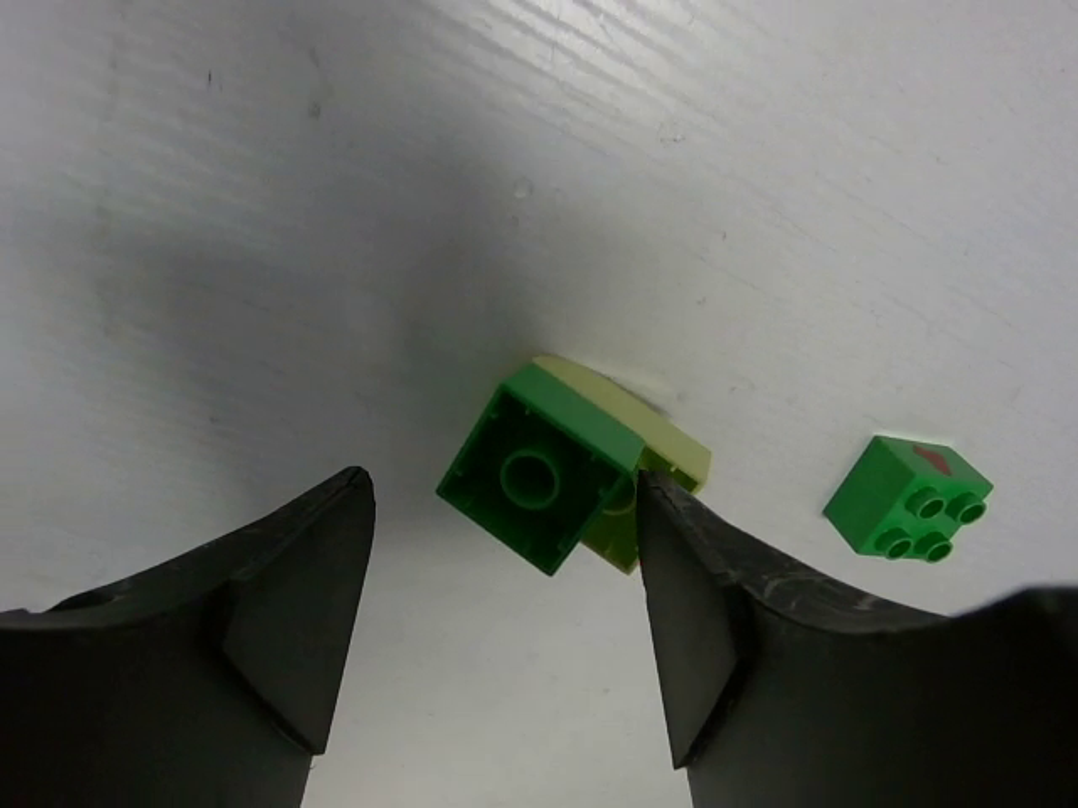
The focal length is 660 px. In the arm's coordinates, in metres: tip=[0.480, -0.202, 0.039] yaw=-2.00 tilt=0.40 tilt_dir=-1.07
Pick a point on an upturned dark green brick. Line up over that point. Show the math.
Upturned dark green brick: pixel (539, 475)
Spot straight below the gripper: (502, 484)
Gap right in the image ≈ 0.006 m
Gap up in the image ≈ 0.008 m
Image right, in the arm's axes = (cos(yaw), sin(yaw)) = (cos(-2.00), sin(-2.00)) = (-0.416, -0.909)
Image up, in the arm's axes = (-sin(yaw), cos(yaw)) = (0.909, -0.416)
Move = gap right * image right + gap up * image up = 0.006 * (-0.416, -0.909) + 0.008 * (0.909, -0.416) = (0.005, -0.009) m
New position = tip + move = (0.480, -0.202) + (0.005, -0.009) = (0.485, -0.211) m
Length of the move = sqrt(0.005^2 + (-0.009)^2) = 0.010 m
Lined up already (within 0.02 m)? 0.010 < 0.02, so yes
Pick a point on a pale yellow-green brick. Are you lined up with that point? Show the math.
Pale yellow-green brick: pixel (666, 458)
Spot straight below the gripper: (502, 484)
Gap right in the image ≈ 0.034 m
Gap up in the image ≈ 0.008 m
Image right, in the arm's axes = (cos(yaw), sin(yaw)) = (cos(-2.00), sin(-2.00)) = (-0.416, -0.909)
Image up, in the arm's axes = (-sin(yaw), cos(yaw)) = (0.909, -0.416)
Move = gap right * image right + gap up * image up = 0.034 * (-0.416, -0.909) + 0.008 * (0.909, -0.416) = (-0.007, -0.034) m
New position = tip + move = (0.480, -0.202) + (-0.007, -0.034) = (0.473, -0.236) m
Length of the move = sqrt((-0.007)^2 + (-0.034)^2) = 0.035 m
Lined up (within 0.02 m)? 0.035 >= 0.02, so no
